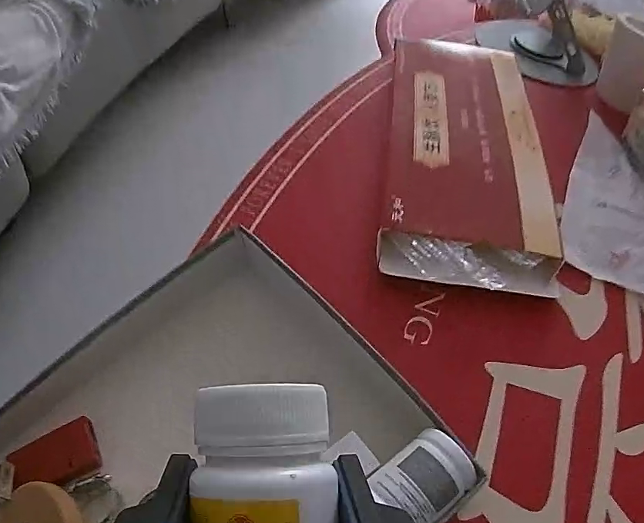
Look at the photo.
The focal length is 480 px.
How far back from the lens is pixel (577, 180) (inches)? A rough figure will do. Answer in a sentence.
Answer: I'd estimate 14 in.
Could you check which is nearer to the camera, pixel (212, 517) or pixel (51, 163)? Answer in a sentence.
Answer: I'd say pixel (212, 517).
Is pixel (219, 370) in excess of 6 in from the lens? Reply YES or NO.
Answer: YES
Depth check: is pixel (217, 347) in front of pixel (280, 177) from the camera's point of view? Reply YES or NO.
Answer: YES
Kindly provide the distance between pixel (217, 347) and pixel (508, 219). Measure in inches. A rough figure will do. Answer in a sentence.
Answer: They're about 8 in apart.
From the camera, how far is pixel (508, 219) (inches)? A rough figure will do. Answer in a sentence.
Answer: It's 12 in away.
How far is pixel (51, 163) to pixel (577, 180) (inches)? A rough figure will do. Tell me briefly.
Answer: Just about 37 in.
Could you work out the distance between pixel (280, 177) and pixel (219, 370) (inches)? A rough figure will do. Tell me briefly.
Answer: Just about 6 in.
